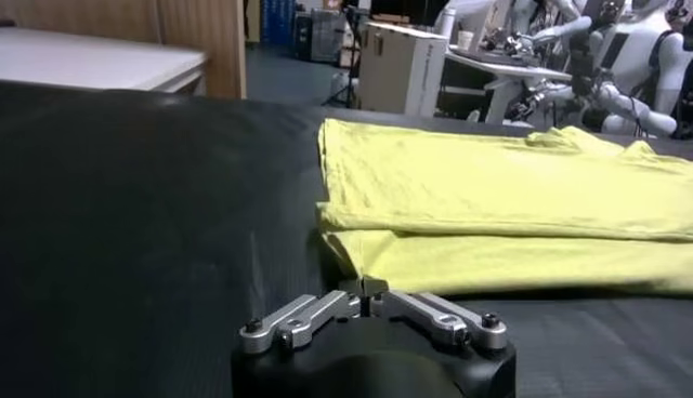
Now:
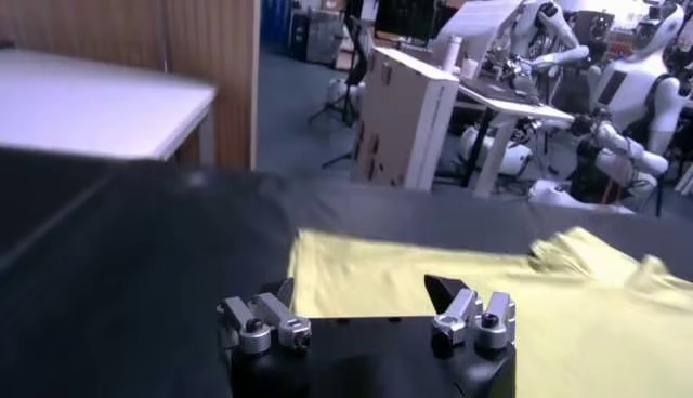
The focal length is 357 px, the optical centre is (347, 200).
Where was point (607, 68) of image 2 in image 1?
[609, 32]
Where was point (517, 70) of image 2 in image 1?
[517, 46]
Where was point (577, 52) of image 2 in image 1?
[579, 23]
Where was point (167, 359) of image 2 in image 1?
[113, 199]
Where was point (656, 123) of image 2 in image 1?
[662, 82]
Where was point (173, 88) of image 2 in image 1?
[164, 53]
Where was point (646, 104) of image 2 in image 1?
[651, 63]
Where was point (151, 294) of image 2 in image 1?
[108, 163]
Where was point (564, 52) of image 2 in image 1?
[566, 24]
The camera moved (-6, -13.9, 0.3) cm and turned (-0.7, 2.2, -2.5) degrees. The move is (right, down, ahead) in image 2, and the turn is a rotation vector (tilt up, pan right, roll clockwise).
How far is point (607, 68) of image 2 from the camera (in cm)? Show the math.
Match in image 1: (609, 32)
Lens distortion: small
With the camera's turn undone = (609, 32) rotated by (0.7, -2.2, 2.5) degrees = (597, 42)
Shift in y = 42 - 68 = -26 px
Pixels from centre = 42 - 200 = -158 px
Depth = (focal length · move down - pixels from centre · move ahead) / shift = (357 · (-13.9) - (-158) · 0.3) / (-26) = (-4962.3 - (-47.4)) / (-26) = -4914.9 / (-26) = 189.0 cm
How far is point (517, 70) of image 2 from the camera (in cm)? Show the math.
Match in image 1: (517, 46)
Lens distortion: small
With the camera's turn undone = (517, 46) rotated by (0.7, -2.2, 2.5) degrees = (508, 51)
Shift in y = 51 - 70 = -19 px
Pixels from centre = 51 - 200 = -149 px
Depth = (focal length · move down - pixels from centre · move ahead) / shift = (357 · (-13.9) - (-149) · 0.3) / (-19) = (-4962.3 - (-44.7)) / (-19) = -4917.6 / (-19) = 258.8 cm
